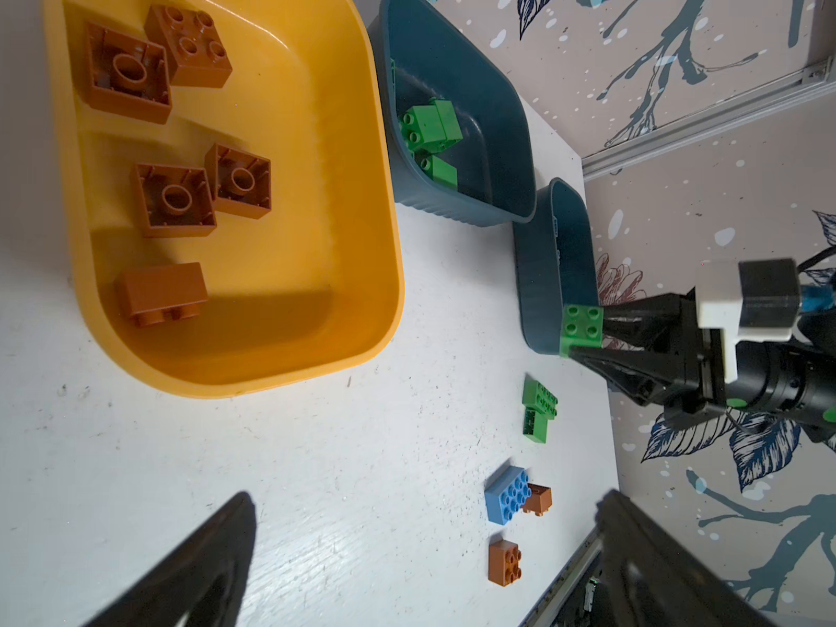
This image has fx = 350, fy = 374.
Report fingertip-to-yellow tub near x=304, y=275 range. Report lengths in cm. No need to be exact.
20

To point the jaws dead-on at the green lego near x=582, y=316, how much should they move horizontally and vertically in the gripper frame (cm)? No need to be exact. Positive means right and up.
(+14, -5)

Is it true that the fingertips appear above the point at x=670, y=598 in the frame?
yes

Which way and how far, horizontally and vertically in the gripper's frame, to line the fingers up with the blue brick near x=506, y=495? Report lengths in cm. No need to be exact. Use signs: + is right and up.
(+9, -26)

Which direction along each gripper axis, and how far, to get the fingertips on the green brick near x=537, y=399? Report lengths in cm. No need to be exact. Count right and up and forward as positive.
(+16, -23, +31)

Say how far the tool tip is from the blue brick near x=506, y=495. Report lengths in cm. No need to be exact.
34

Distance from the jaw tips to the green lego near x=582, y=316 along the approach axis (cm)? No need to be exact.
20

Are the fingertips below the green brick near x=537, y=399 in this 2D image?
yes

